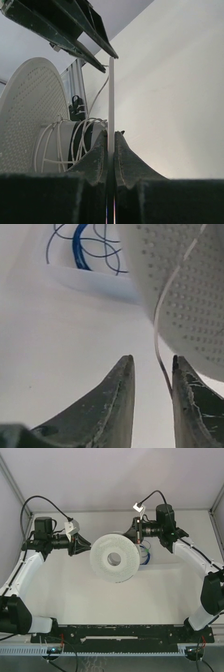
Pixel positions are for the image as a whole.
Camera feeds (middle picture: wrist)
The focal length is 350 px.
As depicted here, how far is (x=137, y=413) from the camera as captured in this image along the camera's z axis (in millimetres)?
381

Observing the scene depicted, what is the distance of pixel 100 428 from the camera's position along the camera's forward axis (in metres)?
0.076

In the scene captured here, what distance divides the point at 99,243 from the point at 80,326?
0.397ft

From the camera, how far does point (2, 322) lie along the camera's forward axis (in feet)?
1.444

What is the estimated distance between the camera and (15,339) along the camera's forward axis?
16.93 inches

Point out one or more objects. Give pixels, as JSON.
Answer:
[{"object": "cable", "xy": [157, 332]}]

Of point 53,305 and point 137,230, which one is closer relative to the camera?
point 137,230

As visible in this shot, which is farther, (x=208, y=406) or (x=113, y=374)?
(x=113, y=374)

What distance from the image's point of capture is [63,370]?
0.408 m

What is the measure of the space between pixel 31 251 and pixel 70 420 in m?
0.426

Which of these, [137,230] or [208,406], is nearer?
[208,406]

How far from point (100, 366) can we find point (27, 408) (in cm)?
9.1

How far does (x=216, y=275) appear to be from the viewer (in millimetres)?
166

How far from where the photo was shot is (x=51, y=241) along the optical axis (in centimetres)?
47.9

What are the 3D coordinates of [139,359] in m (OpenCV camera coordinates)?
(0.032, 0.027, 0.403)

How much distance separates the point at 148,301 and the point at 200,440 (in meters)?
0.088

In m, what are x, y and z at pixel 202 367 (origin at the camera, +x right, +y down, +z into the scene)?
(0.044, 0.015, 0.165)

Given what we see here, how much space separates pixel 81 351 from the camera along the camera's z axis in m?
0.415
